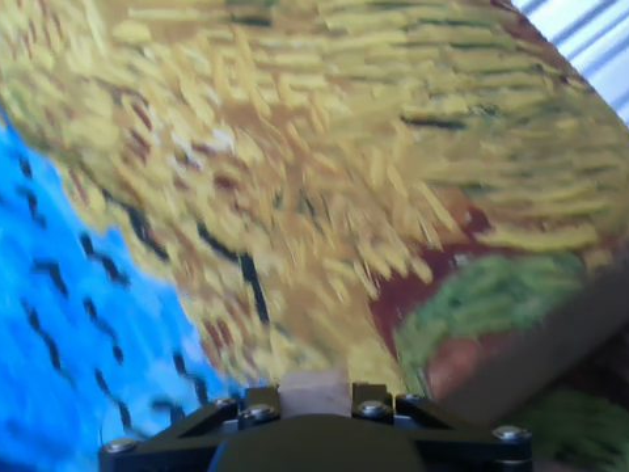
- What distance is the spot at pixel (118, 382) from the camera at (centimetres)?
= 58.4
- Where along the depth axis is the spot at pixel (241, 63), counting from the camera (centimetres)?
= 56.8
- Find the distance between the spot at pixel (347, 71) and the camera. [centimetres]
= 56.0
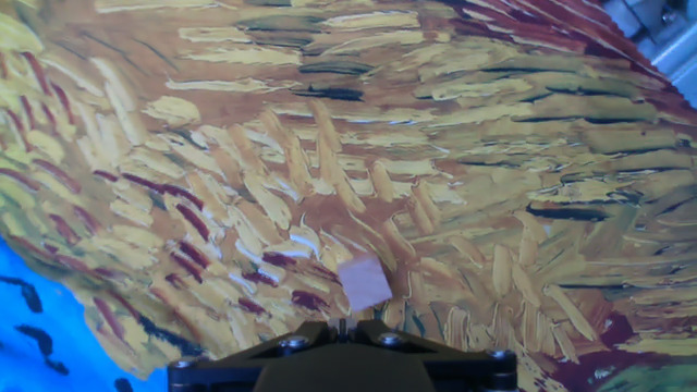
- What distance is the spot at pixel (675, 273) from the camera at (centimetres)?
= 38.5
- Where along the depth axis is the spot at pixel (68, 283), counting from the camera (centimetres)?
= 35.5
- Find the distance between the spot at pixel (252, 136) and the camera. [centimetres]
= 35.9
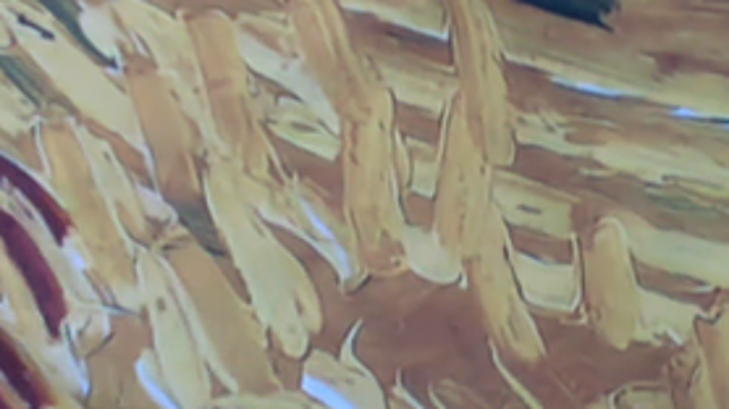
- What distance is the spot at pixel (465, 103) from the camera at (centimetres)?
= 28.9
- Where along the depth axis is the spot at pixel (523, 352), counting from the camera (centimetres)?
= 28.7
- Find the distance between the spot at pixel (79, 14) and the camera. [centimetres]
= 30.1
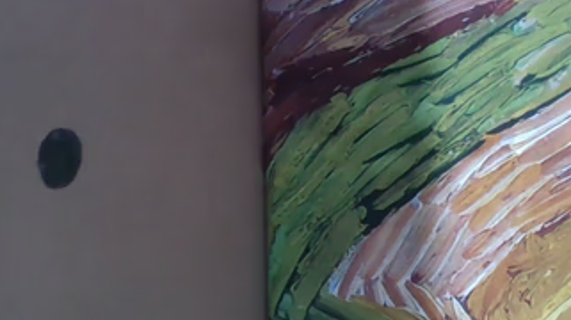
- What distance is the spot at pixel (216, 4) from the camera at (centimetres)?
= 38.7
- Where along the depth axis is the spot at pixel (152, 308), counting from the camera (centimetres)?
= 34.4
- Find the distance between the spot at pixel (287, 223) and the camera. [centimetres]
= 42.3
